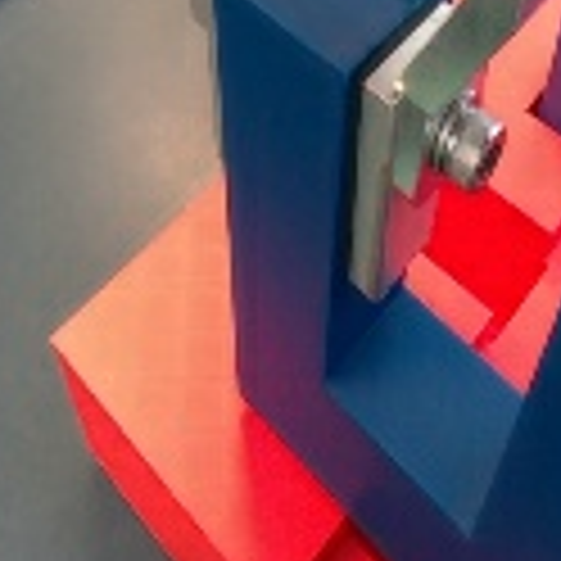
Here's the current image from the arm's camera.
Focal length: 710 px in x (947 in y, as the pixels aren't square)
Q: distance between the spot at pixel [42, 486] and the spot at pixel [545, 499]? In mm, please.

186 millimetres

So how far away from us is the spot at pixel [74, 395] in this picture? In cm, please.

22.8 centimetres

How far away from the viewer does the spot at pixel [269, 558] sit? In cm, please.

17.9 centimetres

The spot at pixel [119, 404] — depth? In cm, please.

20.2 centimetres

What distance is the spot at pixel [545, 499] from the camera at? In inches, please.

4.8 inches

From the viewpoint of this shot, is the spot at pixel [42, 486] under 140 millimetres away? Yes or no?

no

